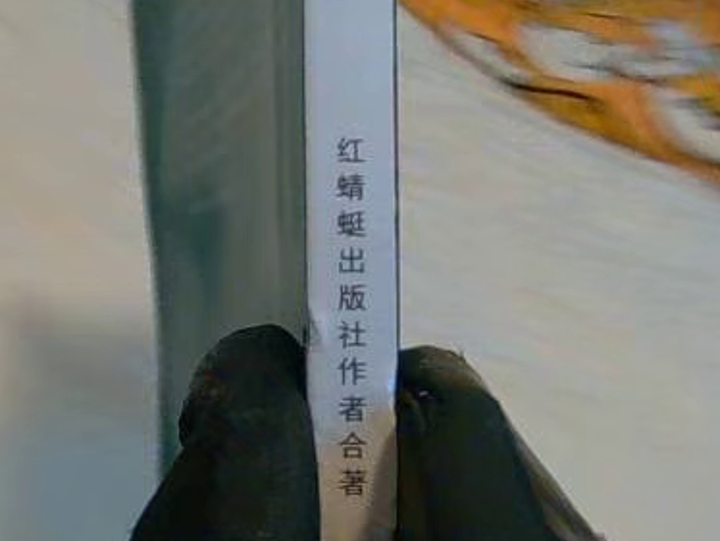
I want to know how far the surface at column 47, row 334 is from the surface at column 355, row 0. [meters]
roughly 0.338 meters

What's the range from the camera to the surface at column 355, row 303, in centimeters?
roughly 7.8 centimeters

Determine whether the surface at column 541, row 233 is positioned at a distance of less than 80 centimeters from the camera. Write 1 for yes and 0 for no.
1

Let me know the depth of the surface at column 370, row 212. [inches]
roughly 3.1 inches

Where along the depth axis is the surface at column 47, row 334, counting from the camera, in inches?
roughly 14.7 inches

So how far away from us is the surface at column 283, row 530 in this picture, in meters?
roughly 0.063 meters

